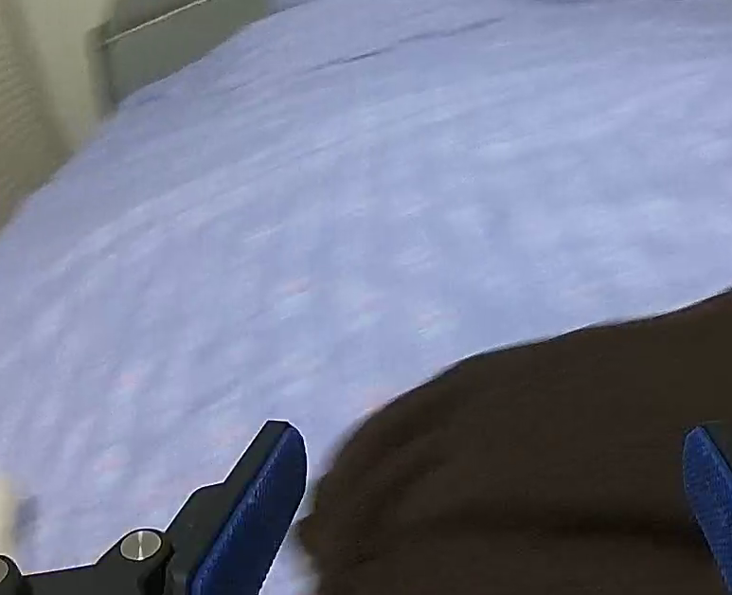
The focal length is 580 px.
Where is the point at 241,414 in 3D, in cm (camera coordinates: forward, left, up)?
(38.4, 8.5, -7.8)

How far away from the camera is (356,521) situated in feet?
0.861

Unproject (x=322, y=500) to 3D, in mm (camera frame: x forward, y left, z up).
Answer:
(284, 25, -102)

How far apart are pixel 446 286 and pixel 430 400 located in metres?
0.138

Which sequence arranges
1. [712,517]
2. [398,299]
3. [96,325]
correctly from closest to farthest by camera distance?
[712,517] < [398,299] < [96,325]

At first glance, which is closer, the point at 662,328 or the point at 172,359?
the point at 662,328

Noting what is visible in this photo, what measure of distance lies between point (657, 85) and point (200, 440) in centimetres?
61.7

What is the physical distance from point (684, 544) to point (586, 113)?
0.516m

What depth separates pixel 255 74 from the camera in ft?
3.829

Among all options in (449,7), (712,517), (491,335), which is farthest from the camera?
(449,7)

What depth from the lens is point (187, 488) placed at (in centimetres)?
34.9

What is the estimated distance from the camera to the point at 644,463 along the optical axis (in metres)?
0.227

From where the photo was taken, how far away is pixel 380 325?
411 millimetres

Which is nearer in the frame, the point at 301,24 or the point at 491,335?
the point at 491,335

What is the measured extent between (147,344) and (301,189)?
24.8 centimetres

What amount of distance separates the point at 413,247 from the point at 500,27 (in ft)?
2.543

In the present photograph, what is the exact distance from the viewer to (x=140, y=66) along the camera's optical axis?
155.1 centimetres

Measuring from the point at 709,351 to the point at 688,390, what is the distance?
0.113ft

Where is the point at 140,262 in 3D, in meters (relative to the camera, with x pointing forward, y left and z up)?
(0.617, 0.252, 0.036)

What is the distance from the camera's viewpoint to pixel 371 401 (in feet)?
1.169

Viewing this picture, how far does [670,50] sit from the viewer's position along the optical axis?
71.0 cm

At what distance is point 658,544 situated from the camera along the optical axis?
0.200 meters

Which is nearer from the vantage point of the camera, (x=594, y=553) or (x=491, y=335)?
(x=594, y=553)
